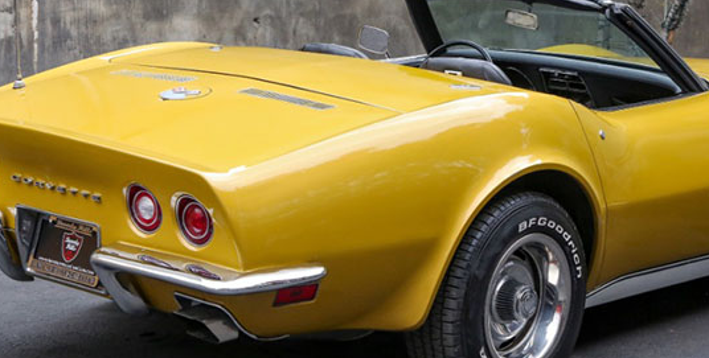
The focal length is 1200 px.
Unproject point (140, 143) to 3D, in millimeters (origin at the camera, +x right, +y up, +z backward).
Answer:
(-534, 90, -3048)

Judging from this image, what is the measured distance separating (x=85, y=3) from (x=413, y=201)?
6.57 metres

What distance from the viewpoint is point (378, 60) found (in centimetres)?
456

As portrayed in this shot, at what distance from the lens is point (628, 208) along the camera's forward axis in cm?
367

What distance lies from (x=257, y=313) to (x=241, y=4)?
736 centimetres

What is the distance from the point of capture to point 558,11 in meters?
4.13

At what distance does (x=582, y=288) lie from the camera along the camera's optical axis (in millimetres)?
3532

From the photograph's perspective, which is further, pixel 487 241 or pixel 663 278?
pixel 663 278

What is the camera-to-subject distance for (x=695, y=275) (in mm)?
4108

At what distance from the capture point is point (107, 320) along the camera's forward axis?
4.24 meters

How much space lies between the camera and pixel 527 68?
458 cm

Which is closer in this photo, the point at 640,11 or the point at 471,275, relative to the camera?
the point at 471,275

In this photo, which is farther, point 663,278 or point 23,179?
point 663,278

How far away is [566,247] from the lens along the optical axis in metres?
3.47

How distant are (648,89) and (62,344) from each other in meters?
2.20

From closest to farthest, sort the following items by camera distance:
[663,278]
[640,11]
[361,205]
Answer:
[361,205]
[663,278]
[640,11]

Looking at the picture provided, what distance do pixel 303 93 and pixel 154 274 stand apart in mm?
802

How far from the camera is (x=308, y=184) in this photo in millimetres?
2901

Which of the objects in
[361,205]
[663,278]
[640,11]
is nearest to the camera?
[361,205]

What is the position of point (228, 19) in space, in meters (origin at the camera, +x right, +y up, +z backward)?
(-1.04, 1.32, -9.97)

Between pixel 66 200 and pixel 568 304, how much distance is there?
1449 millimetres

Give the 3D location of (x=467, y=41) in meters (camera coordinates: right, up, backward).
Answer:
(0.41, 0.50, -4.37)

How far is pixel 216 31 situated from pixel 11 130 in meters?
6.73
